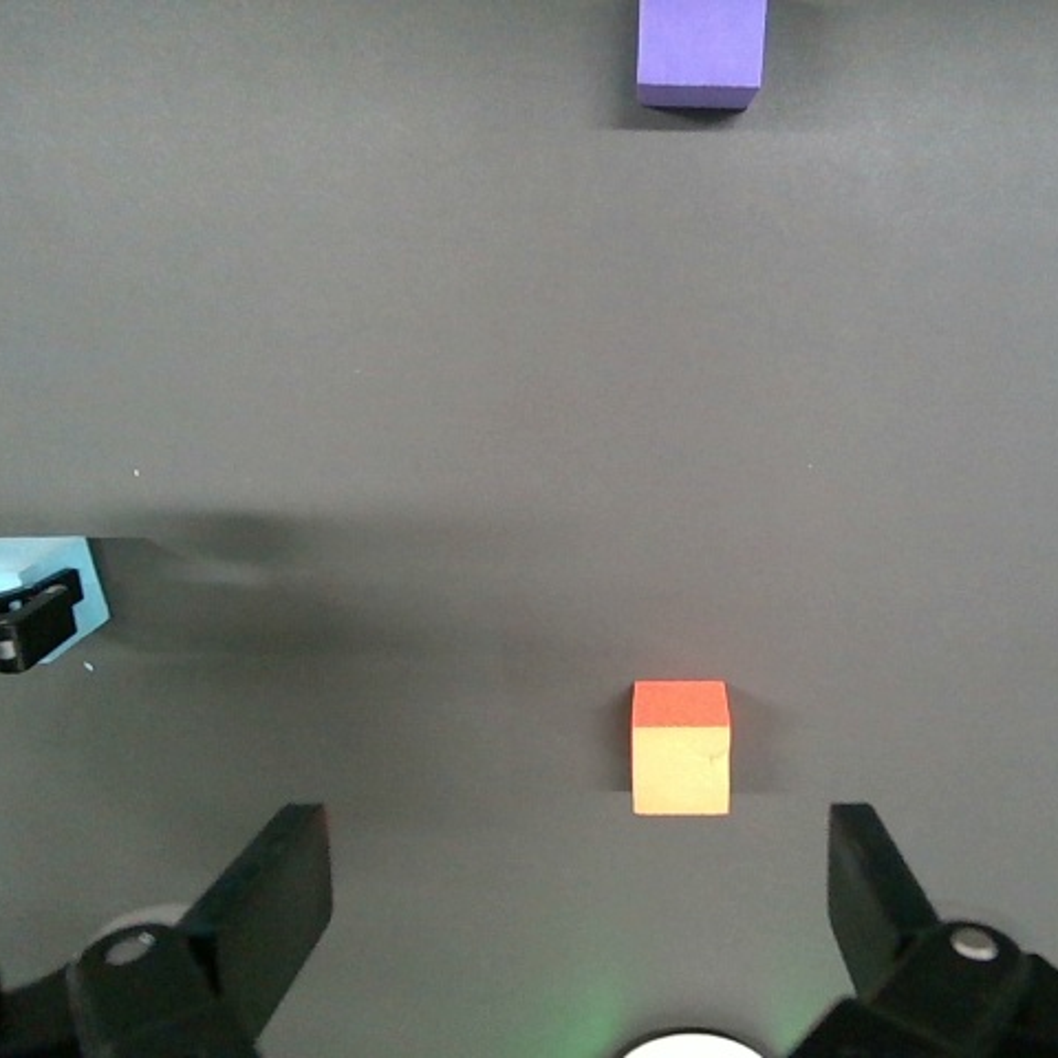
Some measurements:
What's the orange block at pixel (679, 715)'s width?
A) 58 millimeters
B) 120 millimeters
A)
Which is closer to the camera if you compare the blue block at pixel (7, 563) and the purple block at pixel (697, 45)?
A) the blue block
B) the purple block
B)
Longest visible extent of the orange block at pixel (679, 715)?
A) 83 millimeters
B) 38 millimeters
A)
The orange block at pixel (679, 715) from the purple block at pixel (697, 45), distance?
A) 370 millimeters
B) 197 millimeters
A)
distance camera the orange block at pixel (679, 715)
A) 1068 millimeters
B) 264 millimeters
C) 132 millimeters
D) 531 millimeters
D)
